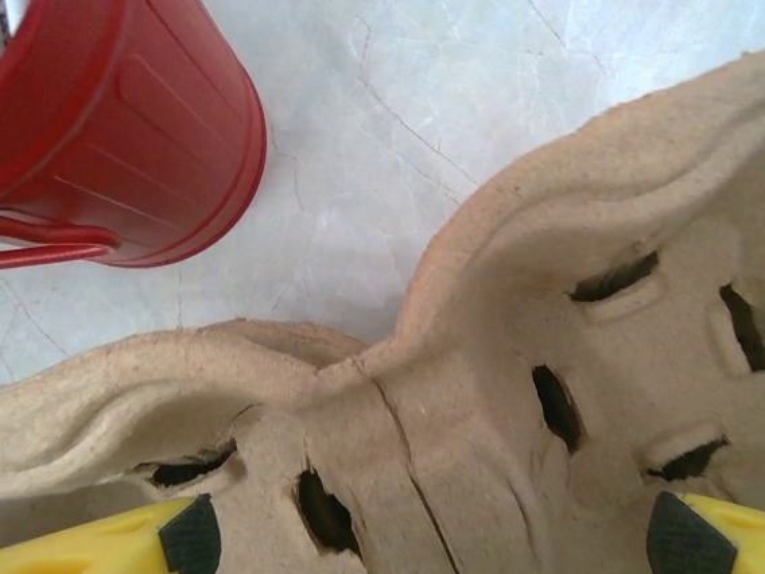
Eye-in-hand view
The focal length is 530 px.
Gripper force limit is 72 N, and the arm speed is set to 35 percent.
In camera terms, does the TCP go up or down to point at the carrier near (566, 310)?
up
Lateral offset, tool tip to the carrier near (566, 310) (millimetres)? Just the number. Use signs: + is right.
29
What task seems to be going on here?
The gripper seems to be reaching toward the brown molded carrier, perhaps to pick it up or put something in it.
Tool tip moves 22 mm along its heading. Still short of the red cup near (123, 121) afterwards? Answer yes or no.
yes
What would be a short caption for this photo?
Molded cardboard carrier beside a red container
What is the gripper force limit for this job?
The gripper force limit is 72 N.
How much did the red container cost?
Can't tell from a photo.
